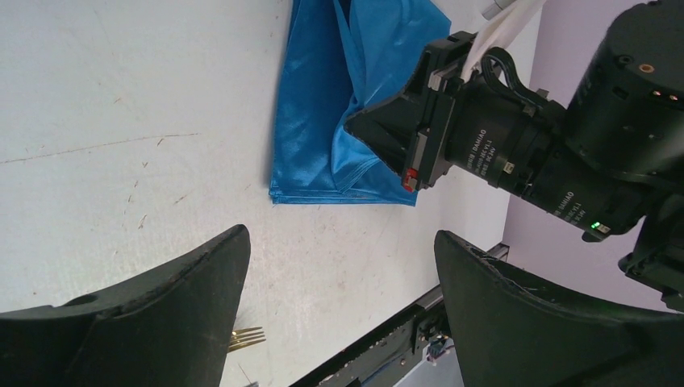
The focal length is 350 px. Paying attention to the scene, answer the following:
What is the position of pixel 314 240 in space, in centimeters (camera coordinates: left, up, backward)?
(3.3, -5.1, -39.0)

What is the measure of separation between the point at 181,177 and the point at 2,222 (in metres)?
0.104

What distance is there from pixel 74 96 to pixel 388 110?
20.6 cm

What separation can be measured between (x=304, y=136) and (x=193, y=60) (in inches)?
4.77

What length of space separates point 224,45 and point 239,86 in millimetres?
33

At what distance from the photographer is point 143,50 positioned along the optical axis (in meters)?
0.232

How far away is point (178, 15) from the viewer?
0.242 meters

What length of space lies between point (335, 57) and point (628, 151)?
0.270 metres

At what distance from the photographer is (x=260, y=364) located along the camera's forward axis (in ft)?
1.232

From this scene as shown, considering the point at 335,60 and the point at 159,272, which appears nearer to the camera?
the point at 159,272

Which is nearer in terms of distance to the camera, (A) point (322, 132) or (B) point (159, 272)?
(B) point (159, 272)

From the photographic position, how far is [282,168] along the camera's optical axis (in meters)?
0.332

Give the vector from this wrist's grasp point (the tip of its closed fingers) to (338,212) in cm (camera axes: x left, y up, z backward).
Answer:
(0.5, -0.3, -25.7)

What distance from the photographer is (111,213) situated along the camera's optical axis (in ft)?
0.794

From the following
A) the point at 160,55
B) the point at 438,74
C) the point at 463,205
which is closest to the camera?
the point at 438,74

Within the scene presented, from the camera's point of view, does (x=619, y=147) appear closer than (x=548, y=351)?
No

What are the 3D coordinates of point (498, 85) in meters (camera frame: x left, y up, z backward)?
(-0.091, 0.065, -0.204)

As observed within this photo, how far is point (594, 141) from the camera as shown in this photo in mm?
149

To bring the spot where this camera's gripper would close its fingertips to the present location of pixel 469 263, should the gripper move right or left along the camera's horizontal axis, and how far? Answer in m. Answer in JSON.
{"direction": "right", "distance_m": 0.041}

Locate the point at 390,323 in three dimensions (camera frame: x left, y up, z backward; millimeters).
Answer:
(-76, -208, -560)

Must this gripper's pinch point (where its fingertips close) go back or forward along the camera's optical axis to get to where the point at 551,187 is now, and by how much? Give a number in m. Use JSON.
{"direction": "forward", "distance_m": 0.041}

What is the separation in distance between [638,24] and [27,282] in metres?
0.346

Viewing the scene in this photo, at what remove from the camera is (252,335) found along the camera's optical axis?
13.74 inches

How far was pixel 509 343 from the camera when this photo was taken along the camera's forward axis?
0.081m

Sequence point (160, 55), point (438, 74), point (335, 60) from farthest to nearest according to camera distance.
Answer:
point (335, 60) → point (160, 55) → point (438, 74)

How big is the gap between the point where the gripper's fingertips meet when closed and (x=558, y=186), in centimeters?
12.8

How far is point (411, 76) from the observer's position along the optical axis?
22.6 centimetres
